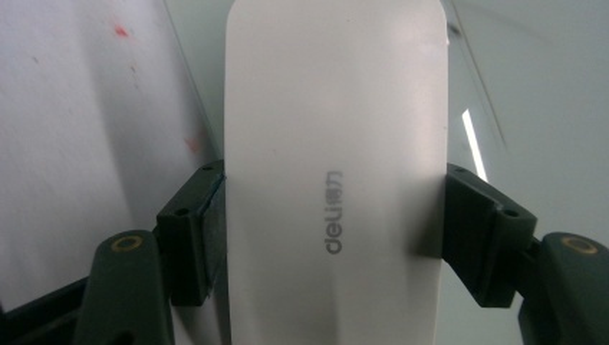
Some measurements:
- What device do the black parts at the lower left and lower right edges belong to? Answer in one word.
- gripper
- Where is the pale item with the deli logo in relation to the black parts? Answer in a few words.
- between them
- Is the spot at pixel (193, 163) at a shallower depth than the spot at pixel (435, 226)? Format: JSON
- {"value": false}
- closer one? the spot at pixel (369, 288) / the spot at pixel (193, 164)
Format: JSON
- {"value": "spot at pixel (369, 288)"}
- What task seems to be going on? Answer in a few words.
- grasping a white, rounded object
- Tell me the distance between the spot at pixel (435, 226) and the spot at pixel (89, 155). Give it in cm. Format: JSON
- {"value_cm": 10.1}
- is the point near (333, 173) closer than 10 centimetres to the camera
Format: JSON
- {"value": true}
